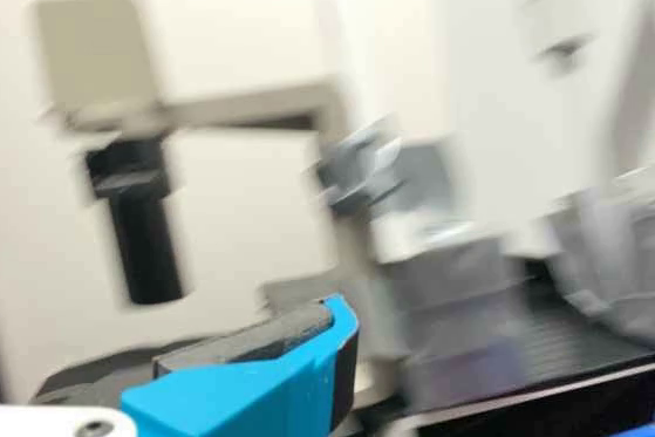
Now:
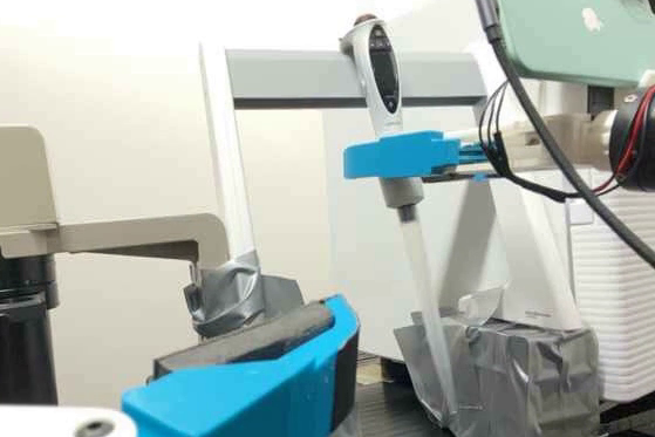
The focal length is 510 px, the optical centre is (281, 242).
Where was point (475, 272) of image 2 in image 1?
[640, 143]
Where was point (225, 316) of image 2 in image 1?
[353, 196]
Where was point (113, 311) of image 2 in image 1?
[215, 227]
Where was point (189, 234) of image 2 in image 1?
[306, 107]
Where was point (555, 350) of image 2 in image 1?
out of view
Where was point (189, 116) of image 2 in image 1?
[275, 16]
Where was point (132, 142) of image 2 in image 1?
[220, 51]
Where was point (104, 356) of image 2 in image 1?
[211, 272]
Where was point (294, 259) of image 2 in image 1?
hidden
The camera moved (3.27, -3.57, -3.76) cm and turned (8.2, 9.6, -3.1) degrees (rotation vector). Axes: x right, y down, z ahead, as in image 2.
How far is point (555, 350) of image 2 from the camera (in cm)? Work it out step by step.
Match in image 1: out of view, so can't triangulate
Estimated depth: about 43.2 cm
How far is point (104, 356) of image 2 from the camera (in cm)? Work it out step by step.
Match in image 1: (211, 272)
Lens distortion: small
With the camera's turn undone = (211, 272) rotated by (-8.2, -9.6, 3.1) degrees = (115, 343)
Parallax in y = 343 - 356 = -13 px
Pixels from centre = 343 - 242 = 101 px
Depth = (focal length * move down - pixels from centre * move ahead) / parallax = (510 * (-3.57) - 101 * (-3.76)) / (-13) = (-1820.7 - (-379.76)) / (-13) = -1440.94 / (-13) = 110.8 cm
